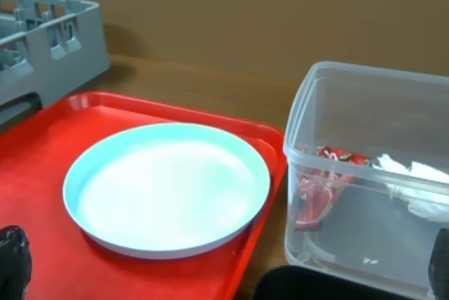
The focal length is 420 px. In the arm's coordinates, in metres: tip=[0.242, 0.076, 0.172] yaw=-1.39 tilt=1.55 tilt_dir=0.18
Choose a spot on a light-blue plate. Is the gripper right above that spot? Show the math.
Light-blue plate: at (166, 184)
Spot straight below the gripper: below the image
Gap right in the image ~ -0.058 m
Gap up in the image ~ 0.250 m
Image right, in the arm's axes = (cos(yaw), sin(yaw)) = (cos(-1.39), sin(-1.39)) = (0.180, -0.984)
Image up, in the arm's axes = (-sin(yaw), cos(yaw)) = (0.984, 0.180)
Move = gap right * image right + gap up * image up = -0.058 * (0.180, -0.984) + 0.250 * (0.984, 0.180) = (0.236, 0.102) m
Target = tip + move = (0.242, 0.076) + (0.236, 0.102) = (0.478, 0.178) m
Distance to move = sqrt(0.236**2 + 0.102**2) = 0.257 m
Lined up (within 0.02 m)? 0.257 >= 0.02, so no
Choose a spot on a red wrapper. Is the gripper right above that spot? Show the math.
Red wrapper: at (318, 184)
Spot straight below the gripper: below the image
Gap right in the image ~ 0.061 m
Gap up in the image ~ 0.159 m
Image right, in the arm's axes = (cos(yaw), sin(yaw)) = (cos(-1.39), sin(-1.39)) = (0.180, -0.984)
Image up, in the arm's axes = (-sin(yaw), cos(yaw)) = (0.984, 0.180)
Move = gap right * image right + gap up * image up = 0.061 * (0.180, -0.984) + 0.159 * (0.984, 0.180) = (0.167, -0.031) m
Target = tip + move = (0.242, 0.076) + (0.167, -0.031) = (0.409, 0.045) m
Distance to move = sqrt(0.167**2 + (-0.031)**2) = 0.170 m
Lined up (within 0.02 m)? 0.170 >= 0.02, so no
